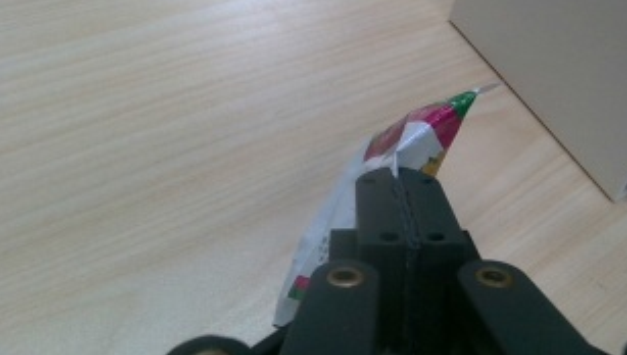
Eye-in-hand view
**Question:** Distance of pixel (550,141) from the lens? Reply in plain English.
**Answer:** Depth: 0.194m.

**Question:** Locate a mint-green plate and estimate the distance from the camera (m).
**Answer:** I don't see any mint-green plate in this image.

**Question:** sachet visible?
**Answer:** yes

